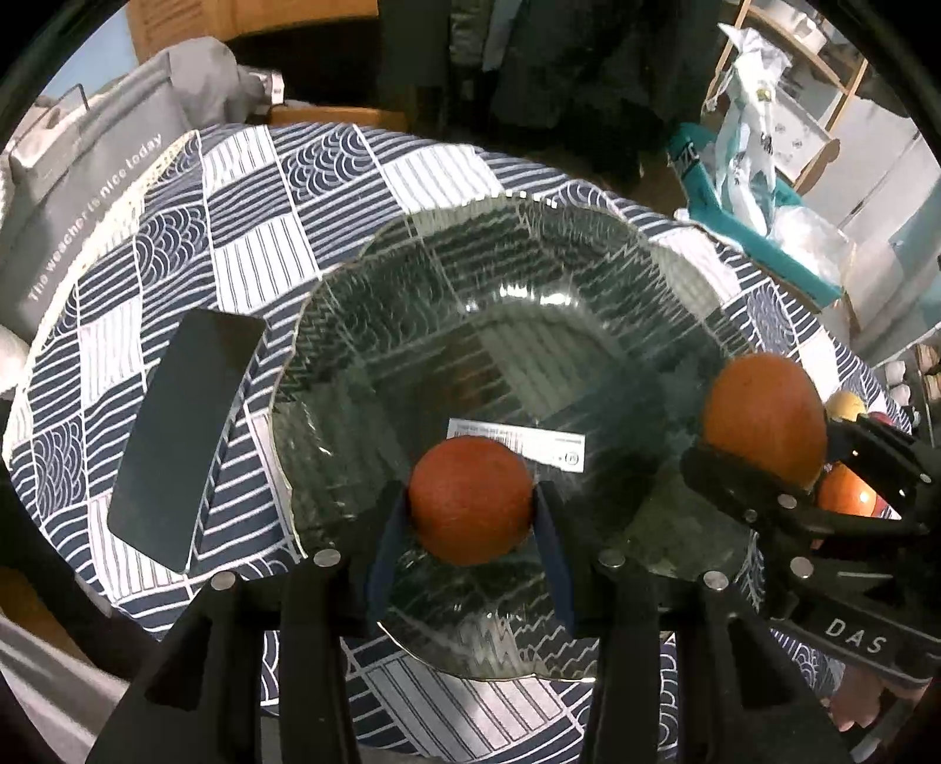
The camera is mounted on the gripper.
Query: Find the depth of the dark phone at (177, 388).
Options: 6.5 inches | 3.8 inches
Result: 6.5 inches
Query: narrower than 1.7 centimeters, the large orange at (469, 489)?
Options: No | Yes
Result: No
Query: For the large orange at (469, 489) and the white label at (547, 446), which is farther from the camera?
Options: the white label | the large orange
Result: the white label
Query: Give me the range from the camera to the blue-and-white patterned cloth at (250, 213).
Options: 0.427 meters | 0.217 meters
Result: 0.217 meters
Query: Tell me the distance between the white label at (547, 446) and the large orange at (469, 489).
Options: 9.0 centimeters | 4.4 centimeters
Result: 9.0 centimeters
